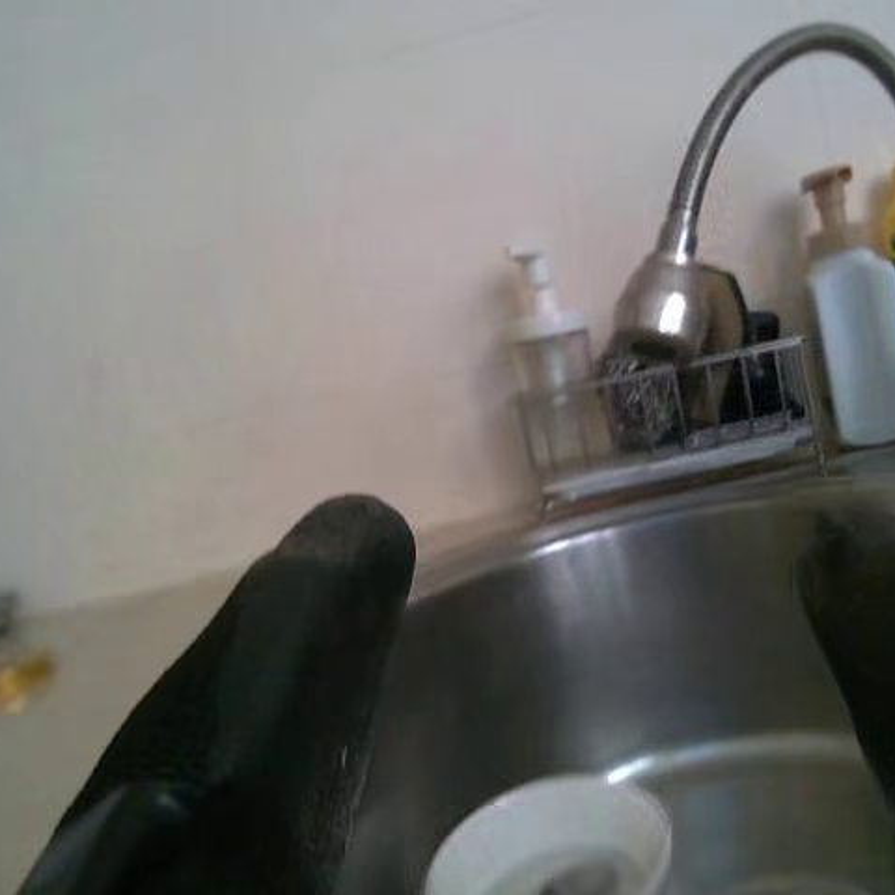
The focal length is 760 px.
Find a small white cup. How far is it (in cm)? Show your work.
Location: (560, 834)
Edges: (450, 835), (670, 835)
Span in the image = 670 - 450 = 220 px
True span ~ 11.1 cm
Depth = focal length * true span / span in the image = 760 * 11.1 / 220 = 38.3 cm
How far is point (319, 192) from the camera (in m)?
0.565
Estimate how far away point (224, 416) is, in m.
0.588
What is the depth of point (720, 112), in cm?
36.8
